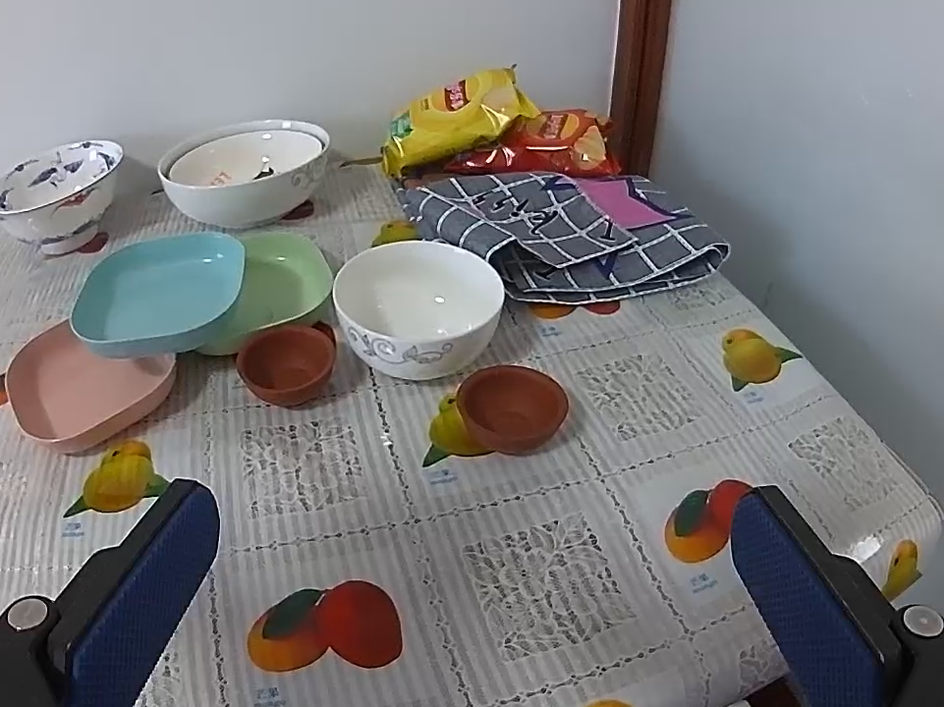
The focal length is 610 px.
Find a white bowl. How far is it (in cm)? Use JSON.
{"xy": [416, 307], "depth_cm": 47.4}
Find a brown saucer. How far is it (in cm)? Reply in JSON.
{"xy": [510, 406], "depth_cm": 40.7}
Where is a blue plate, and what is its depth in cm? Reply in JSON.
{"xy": [155, 299], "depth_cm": 44.6}
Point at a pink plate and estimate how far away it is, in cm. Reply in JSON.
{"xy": [73, 397], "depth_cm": 39.5}
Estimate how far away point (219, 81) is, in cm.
66.1
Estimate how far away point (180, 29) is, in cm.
60.7
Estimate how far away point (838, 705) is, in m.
0.063
